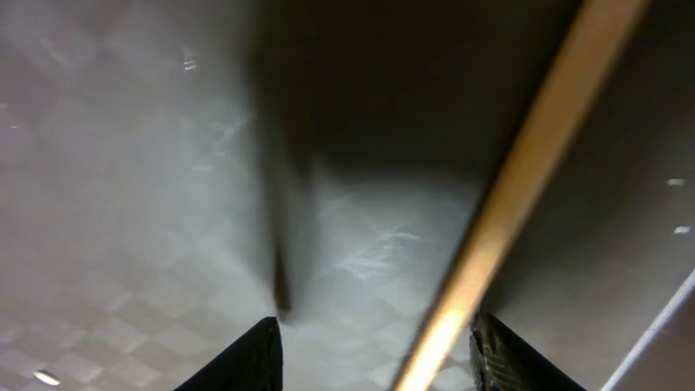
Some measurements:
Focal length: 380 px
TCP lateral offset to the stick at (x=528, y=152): Right 31 mm
